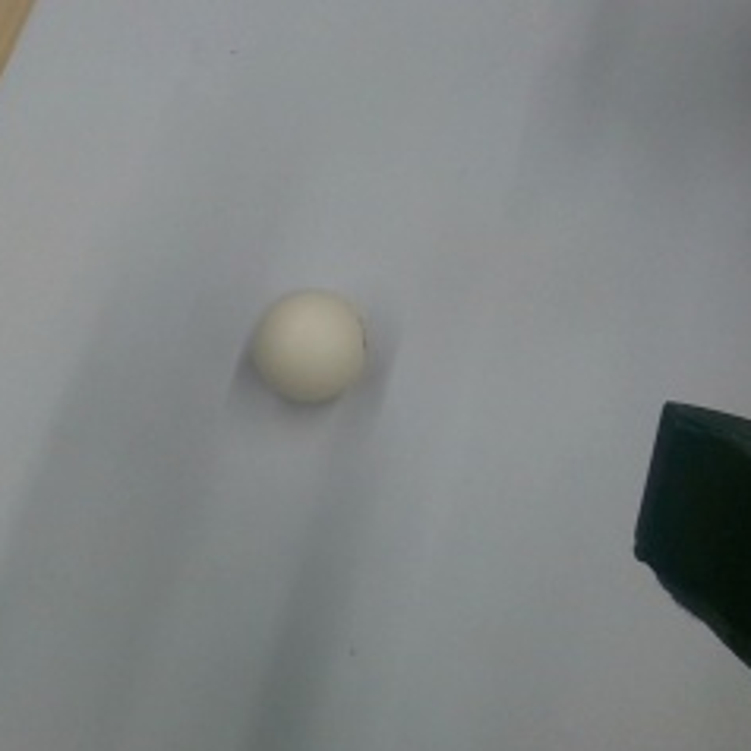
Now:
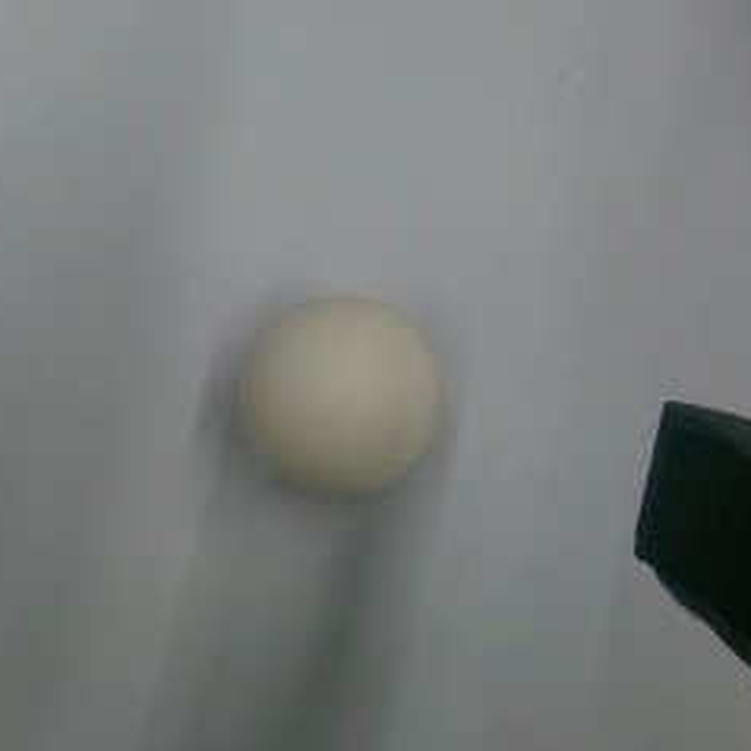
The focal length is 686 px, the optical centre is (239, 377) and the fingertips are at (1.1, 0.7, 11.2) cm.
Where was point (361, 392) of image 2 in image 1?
[307, 346]
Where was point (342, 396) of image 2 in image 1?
[294, 348]
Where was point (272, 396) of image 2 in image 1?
[265, 351]
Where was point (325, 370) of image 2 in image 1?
[285, 334]
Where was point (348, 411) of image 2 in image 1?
[296, 357]
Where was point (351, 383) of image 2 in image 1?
[300, 340]
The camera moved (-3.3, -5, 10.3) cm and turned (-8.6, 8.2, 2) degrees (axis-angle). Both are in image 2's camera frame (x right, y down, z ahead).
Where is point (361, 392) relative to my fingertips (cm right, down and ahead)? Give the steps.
In image 1: (307, 346)
Lens distortion: small
Without the rotation = (307, 346) rotated by (8.6, -8.2, -2) degrees = (206, 241)
Disparity in x = 206 − 361 = -155 px
Pixels from centre = 206 − 239 = -33 px
Depth = (focal length × move right − pixels from centre × move ahead) / disparity = (686 × (-3.3) − (-33) × 10.3) / (-155) = (-2263.8 − (-339.9)) / (-155) = -1923.9 / (-155) = 12.4 cm
Right of the camera = (x − centre x) × depth / focal length = (361 − 239) × 12.4 / 686 = 2.2 cm
Down from the camera = (y − centre y) × depth / focal length = (392 − 377) × 12.4 / 686 = 0.3 cm
Offset = (right, down, depth) − fingertips = (2.2, 0.3, 12.4) − (1.1, 0.7, 11.2) = (1.1, -0.4, 1.2) cm
Would the fingertips close on that exact spot? maybe
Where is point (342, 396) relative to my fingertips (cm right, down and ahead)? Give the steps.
In image 1: (294, 348)
Lens distortion: small
Without the rotation = (294, 348) rotated by (8.6, -8.2, -2) degrees = (193, 243)
Disparity in y = 243 − 396 = -153 px
Pixels from centre = 243 − 377 = -134 px
Depth = (focal length × move down − pixels from centre × move ahead) / disparity = (686 × (-5) − (-134) × 10.3) / (-153) = (-3430 − (-1380.2)) / (-153) = -2049.8 / (-153) = 13.4 cm
Right of the camera = (x − centre x) × depth / focal length = (342 − 239) × 13.4 / 686 = 2.0 cm
Down from the camera = (y − centre y) × depth / focal length = (396 − 377) × 13.4 / 686 = 0.4 cm
Offset = (right, down, depth) − fingertips = (2.0, 0.4, 13.4) − (1.1, 0.7, 11.2) = (0.9, -0.3, 2.2) cm
Would the fingertips close on that exact spot? no
